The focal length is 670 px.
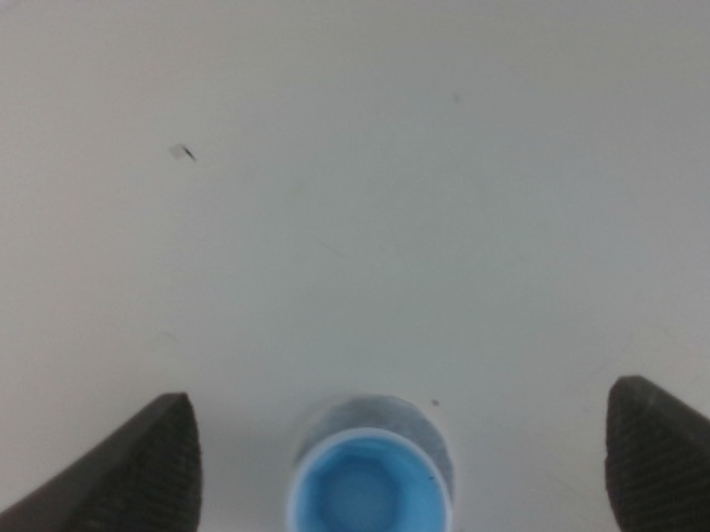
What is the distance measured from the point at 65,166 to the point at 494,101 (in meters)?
0.28

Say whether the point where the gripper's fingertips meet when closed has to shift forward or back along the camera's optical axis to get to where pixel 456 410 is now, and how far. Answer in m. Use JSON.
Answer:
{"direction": "forward", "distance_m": 0.266}

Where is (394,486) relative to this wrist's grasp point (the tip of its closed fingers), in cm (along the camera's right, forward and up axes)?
(1.1, 22.5, -8.2)

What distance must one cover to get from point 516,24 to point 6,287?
37.0cm

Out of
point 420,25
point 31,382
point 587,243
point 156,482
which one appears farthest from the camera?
point 420,25

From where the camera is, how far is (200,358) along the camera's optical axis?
15.50 inches

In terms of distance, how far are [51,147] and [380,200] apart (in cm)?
20.8

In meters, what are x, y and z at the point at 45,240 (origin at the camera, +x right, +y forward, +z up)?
(-0.185, 0.411, 0.015)

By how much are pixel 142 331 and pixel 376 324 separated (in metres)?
0.14

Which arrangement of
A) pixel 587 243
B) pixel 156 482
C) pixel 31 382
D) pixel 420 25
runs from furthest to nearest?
pixel 420 25, pixel 587 243, pixel 31 382, pixel 156 482

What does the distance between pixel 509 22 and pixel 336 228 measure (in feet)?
0.64

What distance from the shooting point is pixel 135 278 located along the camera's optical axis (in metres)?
0.41

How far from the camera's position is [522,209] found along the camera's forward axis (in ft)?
1.40

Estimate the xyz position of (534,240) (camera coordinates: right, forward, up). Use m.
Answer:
(0.114, 0.421, 0.016)

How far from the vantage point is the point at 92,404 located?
381 millimetres

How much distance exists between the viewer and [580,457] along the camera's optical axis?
377 millimetres

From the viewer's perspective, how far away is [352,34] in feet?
1.51

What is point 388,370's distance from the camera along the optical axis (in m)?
0.39

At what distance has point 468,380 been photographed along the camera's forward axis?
1.280 feet

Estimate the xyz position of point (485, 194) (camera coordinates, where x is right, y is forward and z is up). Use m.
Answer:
(0.085, 0.429, 0.046)

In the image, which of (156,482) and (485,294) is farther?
(485,294)

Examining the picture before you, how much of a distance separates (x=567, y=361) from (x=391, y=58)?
0.23 metres

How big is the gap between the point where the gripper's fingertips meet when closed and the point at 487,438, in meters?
0.28

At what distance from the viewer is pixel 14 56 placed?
437 mm

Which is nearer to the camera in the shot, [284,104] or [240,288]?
[240,288]

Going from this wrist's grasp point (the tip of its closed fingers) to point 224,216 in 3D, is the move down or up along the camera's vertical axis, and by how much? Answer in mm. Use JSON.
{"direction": "up", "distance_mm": 62}

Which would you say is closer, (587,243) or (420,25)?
(587,243)
